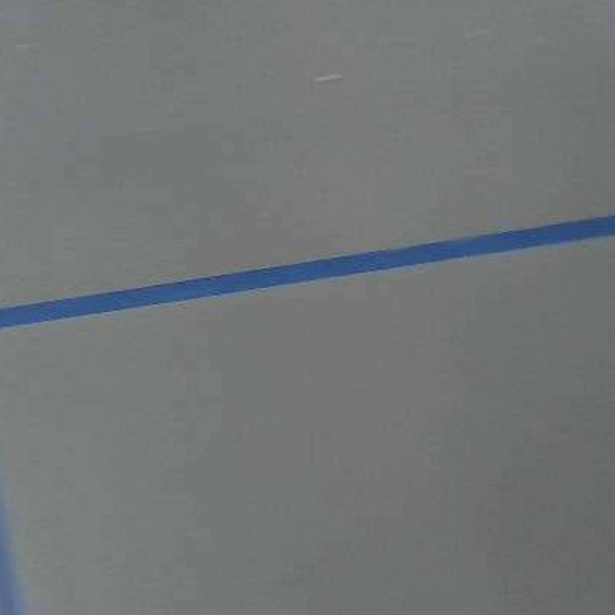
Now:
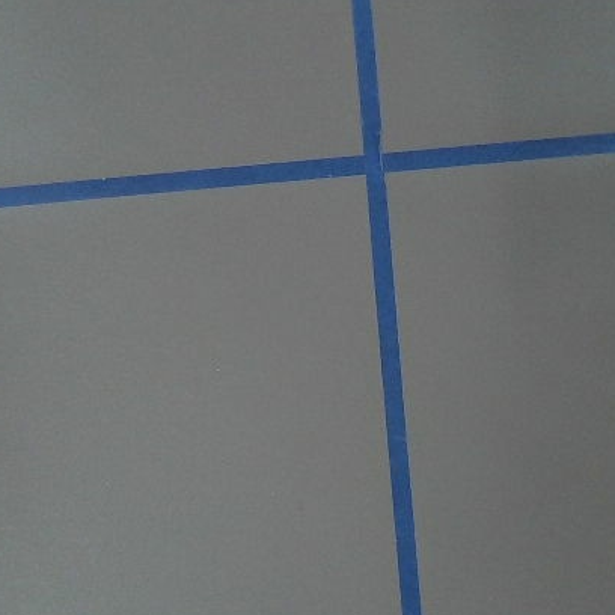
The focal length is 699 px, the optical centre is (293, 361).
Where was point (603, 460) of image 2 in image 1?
[226, 603]
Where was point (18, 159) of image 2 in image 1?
out of view
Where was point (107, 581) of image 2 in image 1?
out of view
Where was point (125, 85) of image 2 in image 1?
out of view
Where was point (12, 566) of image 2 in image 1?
out of view
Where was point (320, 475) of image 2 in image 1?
out of view
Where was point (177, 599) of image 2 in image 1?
out of view
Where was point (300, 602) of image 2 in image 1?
out of view
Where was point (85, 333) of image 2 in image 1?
out of view
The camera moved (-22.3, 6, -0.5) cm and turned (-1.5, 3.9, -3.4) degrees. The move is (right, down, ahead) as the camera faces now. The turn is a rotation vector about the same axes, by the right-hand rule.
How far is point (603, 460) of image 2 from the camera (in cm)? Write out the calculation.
Match in image 1: (226, 603)
Lens distortion: small
Without the rotation = (226, 603) rotated by (1.5, -3.9, 3.4) degrees = (165, 579)
Disparity in x = 165 - 603 = -438 px
Pixels from centre = 165 - 293 = -128 px
Depth = (focal length * move right - pixels from centre * move ahead) / disparity = (699 * (-22.3) - (-128) * (-0.5)) / (-438) = (-15587.7 - 64) / (-438) = -15651.7 / (-438) = 35.7 cm
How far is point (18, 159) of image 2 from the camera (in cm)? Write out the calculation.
Match in image 1: out of view, so can't triangulate
Depth: about 36.0 cm
